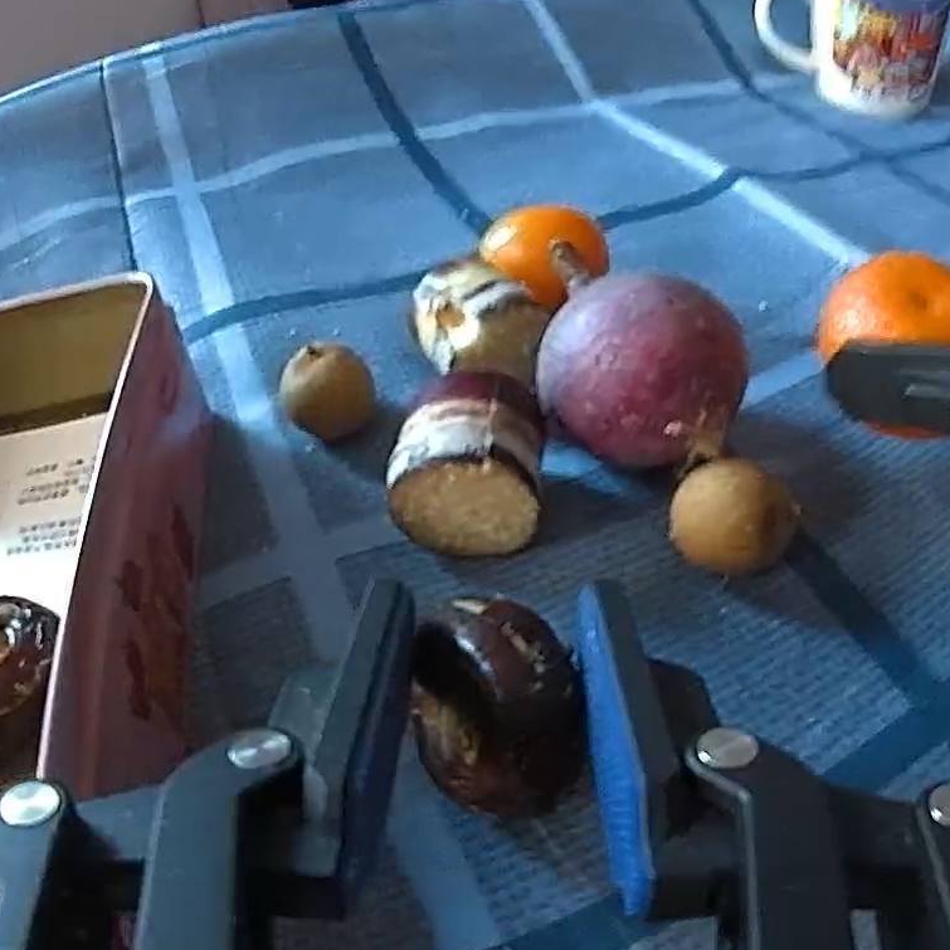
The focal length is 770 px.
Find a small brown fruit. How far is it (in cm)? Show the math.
Location: (730, 510)
Edge pixels: (715, 571), (751, 462)
Apparent size = √((751 - 715)² + (571 - 462)²) = 115 px
Actual size ≈ 2.4 cm
Depth = focal length · actual size / apparent size = 770 · 2.4 / 115 = 16.1 cm
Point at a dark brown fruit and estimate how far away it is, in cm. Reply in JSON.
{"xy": [500, 702], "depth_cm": 10.7}
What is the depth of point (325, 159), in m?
0.319
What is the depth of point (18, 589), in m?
0.166
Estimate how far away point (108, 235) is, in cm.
27.9
